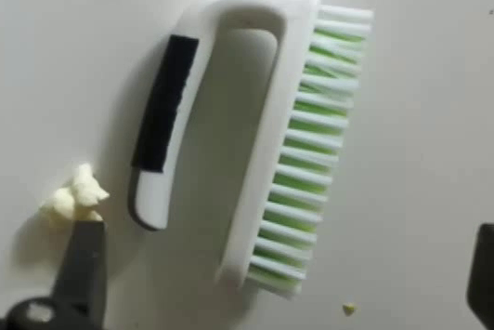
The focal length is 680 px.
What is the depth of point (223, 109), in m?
0.25
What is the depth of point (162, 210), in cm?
23.9
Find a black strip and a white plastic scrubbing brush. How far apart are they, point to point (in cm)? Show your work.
Black strip: at (155, 132), depth ≈ 23.2 cm
White plastic scrubbing brush: at (320, 32), depth ≈ 22.8 cm
Gap in the image plane ≈ 6.4 cm
Depth gap = 23.2 − 22.8 = 0.4 cm
Straight-line distance = √(gap in the image plane² + depth gap²) = √(6.4² + 0.4²) = 6.4 cm
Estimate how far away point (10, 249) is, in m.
0.25
